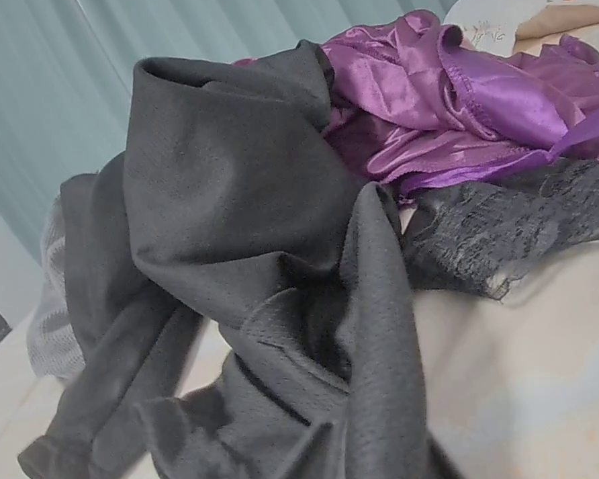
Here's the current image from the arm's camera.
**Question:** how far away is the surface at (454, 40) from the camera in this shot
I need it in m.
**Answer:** 0.152

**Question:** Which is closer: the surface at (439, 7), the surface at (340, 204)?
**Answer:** surface at (340, 204)

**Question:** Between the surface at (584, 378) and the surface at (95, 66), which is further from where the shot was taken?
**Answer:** surface at (95, 66)

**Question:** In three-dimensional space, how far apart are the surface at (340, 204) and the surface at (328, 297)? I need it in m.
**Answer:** 0.039

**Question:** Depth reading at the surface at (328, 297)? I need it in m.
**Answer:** 0.126

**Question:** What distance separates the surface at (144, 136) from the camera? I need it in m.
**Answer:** 0.135

